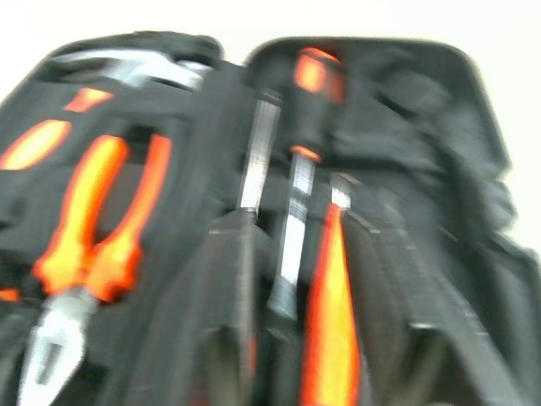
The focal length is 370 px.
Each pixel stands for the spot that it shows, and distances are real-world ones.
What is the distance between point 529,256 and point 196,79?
0.199 meters

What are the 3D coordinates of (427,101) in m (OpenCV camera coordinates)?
(0.091, -0.059, 0.216)

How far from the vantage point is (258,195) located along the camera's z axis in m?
0.179

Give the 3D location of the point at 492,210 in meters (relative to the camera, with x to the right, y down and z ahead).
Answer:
(0.099, 0.003, 0.164)

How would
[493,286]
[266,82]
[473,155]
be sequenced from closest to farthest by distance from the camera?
1. [493,286]
2. [473,155]
3. [266,82]

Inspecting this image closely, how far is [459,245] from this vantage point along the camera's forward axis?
16.8 centimetres

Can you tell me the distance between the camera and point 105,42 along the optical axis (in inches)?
9.97

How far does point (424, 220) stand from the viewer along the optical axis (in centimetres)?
17.9

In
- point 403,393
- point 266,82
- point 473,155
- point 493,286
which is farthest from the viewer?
point 266,82

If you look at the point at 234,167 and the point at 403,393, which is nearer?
the point at 403,393

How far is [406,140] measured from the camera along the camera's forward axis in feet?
0.650

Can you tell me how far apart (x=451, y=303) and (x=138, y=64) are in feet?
0.800

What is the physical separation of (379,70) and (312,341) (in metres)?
0.168

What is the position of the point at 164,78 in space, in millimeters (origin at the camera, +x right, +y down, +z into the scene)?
(-68, -80, 236)

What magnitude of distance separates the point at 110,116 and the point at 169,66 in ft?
0.185

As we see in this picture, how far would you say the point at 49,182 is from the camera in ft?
0.606

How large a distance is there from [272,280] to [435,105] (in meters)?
0.142

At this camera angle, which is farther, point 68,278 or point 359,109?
point 359,109

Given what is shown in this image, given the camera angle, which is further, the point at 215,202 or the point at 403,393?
the point at 215,202

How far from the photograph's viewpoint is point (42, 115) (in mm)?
221

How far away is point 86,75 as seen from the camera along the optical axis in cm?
24.5

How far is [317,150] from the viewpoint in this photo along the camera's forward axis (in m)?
0.195
